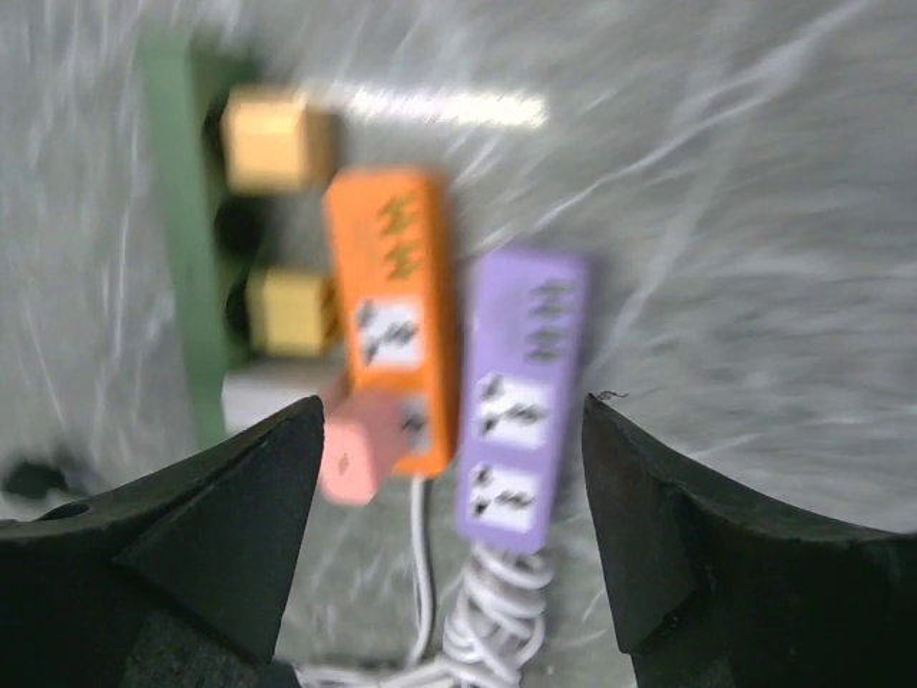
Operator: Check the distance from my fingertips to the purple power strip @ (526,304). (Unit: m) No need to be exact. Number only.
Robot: 0.12
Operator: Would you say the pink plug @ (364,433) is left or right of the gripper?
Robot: left
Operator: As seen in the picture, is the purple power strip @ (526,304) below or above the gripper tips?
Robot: Above.
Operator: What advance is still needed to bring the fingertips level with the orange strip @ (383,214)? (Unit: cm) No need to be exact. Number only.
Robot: 13
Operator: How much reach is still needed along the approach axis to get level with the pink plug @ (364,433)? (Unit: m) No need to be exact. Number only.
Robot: 0.05
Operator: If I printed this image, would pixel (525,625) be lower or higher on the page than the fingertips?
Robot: Lower.
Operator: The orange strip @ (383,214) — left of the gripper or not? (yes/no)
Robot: Yes.
